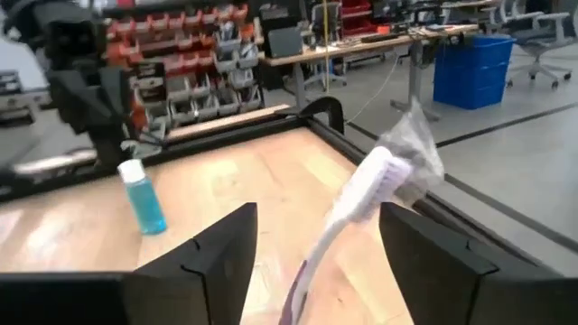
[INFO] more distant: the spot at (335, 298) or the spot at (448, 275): the spot at (335, 298)
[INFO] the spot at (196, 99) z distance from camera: 7 ft
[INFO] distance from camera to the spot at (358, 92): 12 ft
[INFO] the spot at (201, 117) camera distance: 7 ft
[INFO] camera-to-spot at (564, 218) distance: 5 ft
